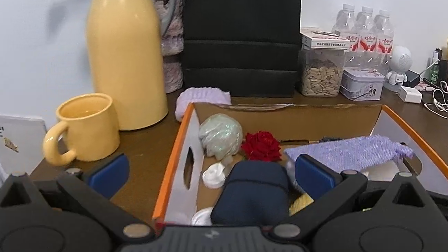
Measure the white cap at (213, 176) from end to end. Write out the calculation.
Physical size ≈ 3.2 cm
Edge pixels: (212, 164), (215, 189)
Apparent size = sqrt((215 - 212)^2 + (189 - 164)^2) = 25 px
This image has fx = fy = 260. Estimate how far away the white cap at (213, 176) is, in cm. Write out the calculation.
Depth = focal length * physical size / apparent size = 260 * 3.2 / 25 = 33.3 cm
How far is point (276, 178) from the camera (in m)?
0.270
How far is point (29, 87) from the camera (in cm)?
73.0
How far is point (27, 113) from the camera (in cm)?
77.2
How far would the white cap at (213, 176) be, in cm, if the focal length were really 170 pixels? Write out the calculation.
Depth = focal length * physical size / apparent size = 170 * 3.2 / 25 = 21.8 cm
